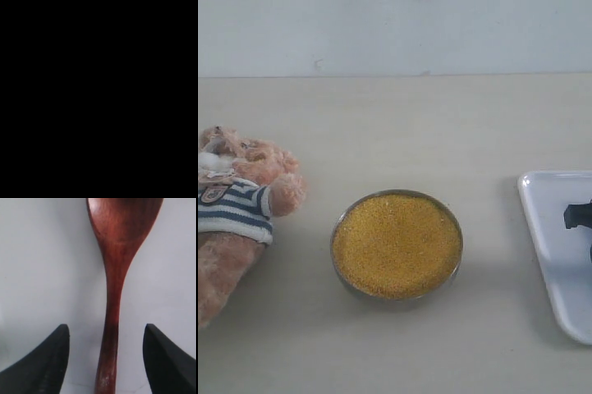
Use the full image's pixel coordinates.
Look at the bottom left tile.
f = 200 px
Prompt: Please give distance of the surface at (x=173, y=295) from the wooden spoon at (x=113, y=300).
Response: 4.7 centimetres

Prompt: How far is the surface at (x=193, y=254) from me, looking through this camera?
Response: 12.7 centimetres

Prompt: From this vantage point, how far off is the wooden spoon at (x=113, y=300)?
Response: 11.5 centimetres

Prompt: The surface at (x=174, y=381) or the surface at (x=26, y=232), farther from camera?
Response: the surface at (x=26, y=232)

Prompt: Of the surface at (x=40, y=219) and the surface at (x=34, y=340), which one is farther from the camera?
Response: the surface at (x=34, y=340)

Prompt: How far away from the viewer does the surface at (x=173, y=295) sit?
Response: 13.5 centimetres

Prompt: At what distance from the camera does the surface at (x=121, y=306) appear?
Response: 13.9 centimetres

